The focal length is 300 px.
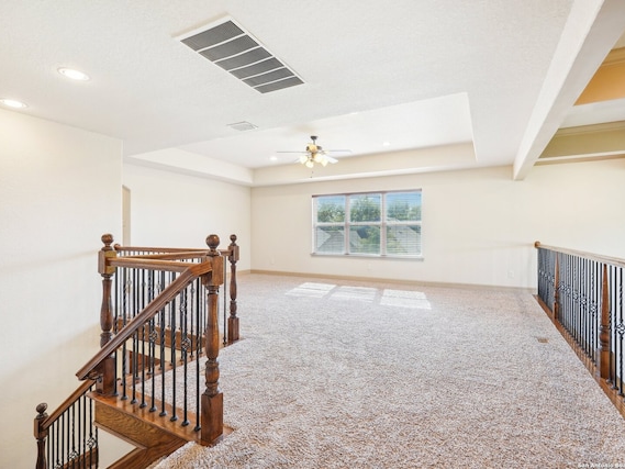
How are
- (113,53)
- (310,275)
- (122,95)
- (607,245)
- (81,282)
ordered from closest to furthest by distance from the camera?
(113,53) → (122,95) → (81,282) → (607,245) → (310,275)

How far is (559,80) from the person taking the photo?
204 centimetres

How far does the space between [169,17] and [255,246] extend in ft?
21.9

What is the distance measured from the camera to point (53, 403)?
3.36m

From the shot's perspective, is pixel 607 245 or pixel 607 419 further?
pixel 607 245

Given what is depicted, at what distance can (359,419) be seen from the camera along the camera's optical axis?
1874 mm

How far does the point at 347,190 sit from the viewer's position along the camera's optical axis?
23.1 ft

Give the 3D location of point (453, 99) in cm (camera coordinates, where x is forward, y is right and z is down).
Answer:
(340, 163, -156)

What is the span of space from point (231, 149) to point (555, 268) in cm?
557

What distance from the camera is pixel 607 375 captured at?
2209mm

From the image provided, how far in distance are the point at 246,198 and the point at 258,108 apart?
17.1 feet

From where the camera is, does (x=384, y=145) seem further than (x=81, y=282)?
Yes

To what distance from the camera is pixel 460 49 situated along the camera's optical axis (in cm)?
198

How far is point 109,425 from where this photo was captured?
2.14m

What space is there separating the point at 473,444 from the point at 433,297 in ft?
12.3

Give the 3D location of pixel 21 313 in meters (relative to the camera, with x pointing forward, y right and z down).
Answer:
(3.17, -2.99, 0.81)

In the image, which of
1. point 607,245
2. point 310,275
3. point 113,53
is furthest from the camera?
point 310,275

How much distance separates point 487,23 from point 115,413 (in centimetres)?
346

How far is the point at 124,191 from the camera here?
17.9ft

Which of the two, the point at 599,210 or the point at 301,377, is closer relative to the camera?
the point at 301,377

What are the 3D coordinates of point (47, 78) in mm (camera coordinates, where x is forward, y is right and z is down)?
(2469, -2130, -1259)

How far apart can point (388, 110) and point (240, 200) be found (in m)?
5.06

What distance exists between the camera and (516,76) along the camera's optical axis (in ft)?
7.46
